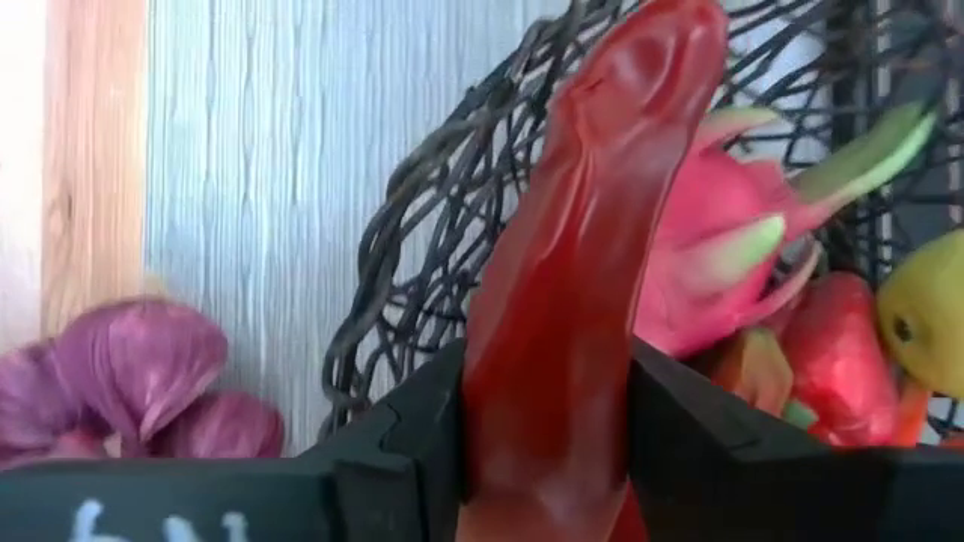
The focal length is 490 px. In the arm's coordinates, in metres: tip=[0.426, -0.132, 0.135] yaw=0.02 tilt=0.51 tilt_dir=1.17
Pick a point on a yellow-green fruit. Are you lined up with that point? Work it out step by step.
Yellow-green fruit: pixel (922, 291)
Where the gripper would land: (529, 355)
Gap right in the picture ≈ 0.176 m
Gap up in the picture ≈ 0.019 m
Picture right, in the arm's axes = (cos(yaw), sin(yaw)) = (cos(0.02), sin(0.02)) = (1.000, 0.020)
Picture up, in the arm's axes = (-sin(yaw), cos(yaw)) = (-0.020, 1.000)
Move = gap right × picture right + gap up × picture up = 0.176 × (1.000, 0.020) + 0.019 × (-0.020, 1.000) = (0.176, 0.023) m
Goal = tip + move = (0.426, -0.132) + (0.176, 0.023) = (0.602, -0.109) m
Length of the move = √(0.176² + 0.023²) = 0.177 m
Lined up (within 0.02 m)? 0.177 ≥ 0.02, so no
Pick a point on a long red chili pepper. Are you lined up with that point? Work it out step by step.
Long red chili pepper: pixel (553, 301)
Where the gripper would land: (529, 355)
Gap right in the picture ≈ -0.005 m (measured in the arm's xy plane; from this camera angle, the point appears right of the landing spot)
Gap up in the picture ≈ 0.010 m
Picture right, in the arm's axes = (cos(yaw), sin(yaw)) = (cos(0.02), sin(0.02)) = (1.000, 0.020)
Picture up, in the arm's axes = (-sin(yaw), cos(yaw)) = (-0.020, 1.000)
Move = gap right × picture right + gap up × picture up = -0.005 × (1.000, 0.020) + 0.010 × (-0.020, 1.000) = (-0.005, 0.010) m
Goal = tip + move = (0.426, -0.132) + (-0.005, 0.010) = (0.421, -0.122) m
Length of the move = √((-0.005)² + 0.010²) = 0.011 m
Lined up (within 0.02 m)? 0.011 < 0.02, so yes
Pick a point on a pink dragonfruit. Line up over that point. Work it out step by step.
Pink dragonfruit: pixel (738, 211)
Where the gripper would land: (529, 355)
Gap right in the picture ≈ 0.101 m
Gap up in the picture ≈ 0.050 m
Picture right, in the arm's axes = (cos(yaw), sin(yaw)) = (cos(0.02), sin(0.02)) = (1.000, 0.020)
Picture up, in the arm's axes = (-sin(yaw), cos(yaw)) = (-0.020, 1.000)
Move = gap right × picture right + gap up × picture up = 0.101 × (1.000, 0.020) + 0.050 × (-0.020, 1.000) = (0.100, 0.052) m
Goal = tip + move = (0.426, -0.132) + (0.100, 0.052) = (0.526, -0.080) m
Length of the move = √(0.100² + 0.052²) = 0.113 m
Lined up to begin with (within 0.02 m)? 0.113 ≥ 0.02, so no
